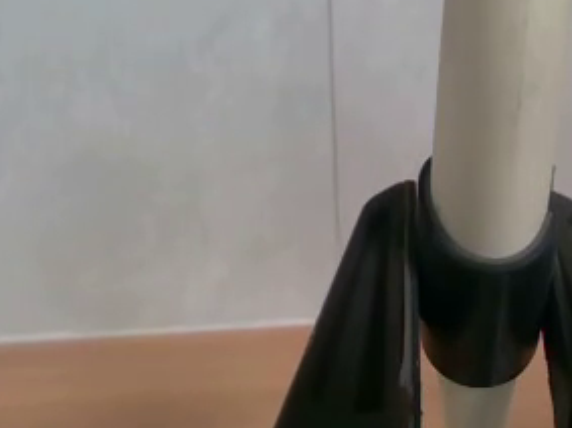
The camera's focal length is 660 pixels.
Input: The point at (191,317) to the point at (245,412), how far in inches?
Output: That's roughly 6.0in.
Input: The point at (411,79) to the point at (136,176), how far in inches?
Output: That's roughly 10.7in.
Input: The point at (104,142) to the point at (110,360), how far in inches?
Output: That's roughly 8.4in.
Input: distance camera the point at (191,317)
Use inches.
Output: Approximately 28.7in.
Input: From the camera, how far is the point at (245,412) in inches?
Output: Around 24.0in.
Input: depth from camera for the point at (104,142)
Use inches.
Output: Close to 25.1in.
